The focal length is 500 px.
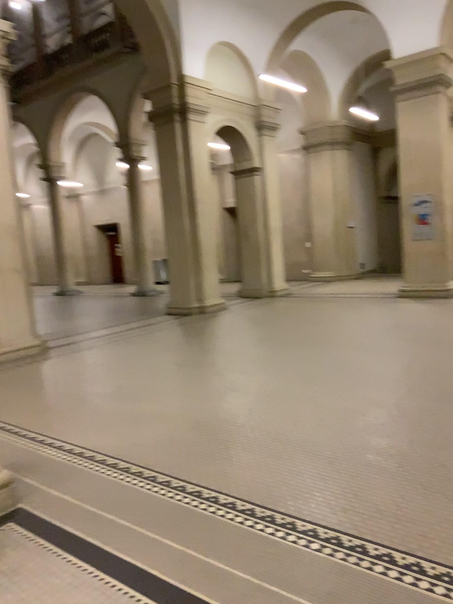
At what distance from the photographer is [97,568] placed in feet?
7.46

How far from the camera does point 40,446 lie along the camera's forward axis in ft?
12.5

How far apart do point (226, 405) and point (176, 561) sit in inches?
84.0

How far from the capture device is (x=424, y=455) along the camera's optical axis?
10.3 ft

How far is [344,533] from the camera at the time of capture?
2.38m

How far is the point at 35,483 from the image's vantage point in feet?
10.4

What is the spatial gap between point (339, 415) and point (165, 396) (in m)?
1.67

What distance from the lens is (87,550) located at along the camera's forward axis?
242cm

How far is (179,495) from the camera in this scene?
9.46ft

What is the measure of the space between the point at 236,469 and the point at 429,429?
1425 mm

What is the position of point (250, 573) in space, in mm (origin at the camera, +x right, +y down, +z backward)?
(106, 1200, -2166)

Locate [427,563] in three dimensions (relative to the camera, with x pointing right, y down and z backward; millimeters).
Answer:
(855, 1139, -2127)

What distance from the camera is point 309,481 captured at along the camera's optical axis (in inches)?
115

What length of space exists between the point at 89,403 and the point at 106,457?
1271 mm

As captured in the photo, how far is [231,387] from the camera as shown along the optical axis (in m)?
4.89

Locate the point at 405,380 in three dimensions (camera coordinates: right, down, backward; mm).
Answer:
(1667, 781, -4637)
